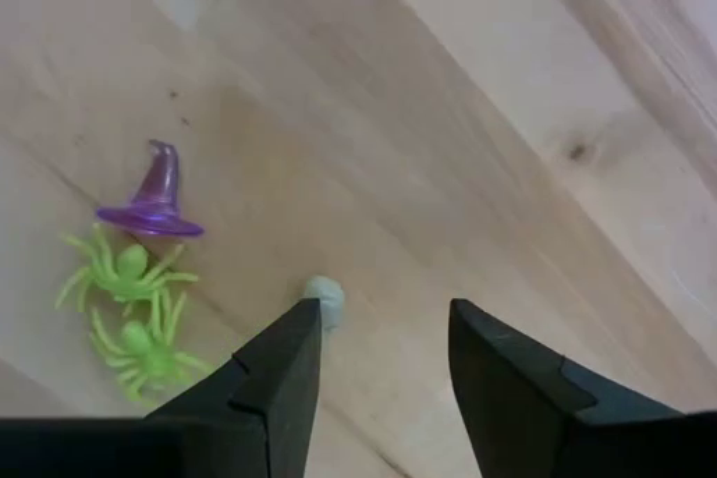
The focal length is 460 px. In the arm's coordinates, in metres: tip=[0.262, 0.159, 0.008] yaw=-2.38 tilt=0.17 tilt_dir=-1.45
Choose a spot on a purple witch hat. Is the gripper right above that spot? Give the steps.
Purple witch hat: pixel (155, 195)
Where the gripper would land: (383, 301)
Offset right in the picture ~ -0.057 m
Offset up in the picture ~ 0.030 m
Picture right, in the arm's axes = (cos(yaw), sin(yaw)) = (cos(-2.38), sin(-2.38)) = (-0.724, -0.690)
Picture up, in the arm's axes = (-sin(yaw), cos(yaw)) = (0.690, -0.724)
Move = offset right * picture right + offset up * picture up = -0.057 * (-0.724, -0.690) + 0.030 * (0.690, -0.724) = (0.062, 0.018) m
Target = tip + move = (0.262, 0.159) + (0.062, 0.018) = (0.324, 0.177) m
Length of the move = sqrt(0.062**2 + 0.018**2) = 0.065 m
Lined up (within 0.02 m)? 0.065 >= 0.02, so no
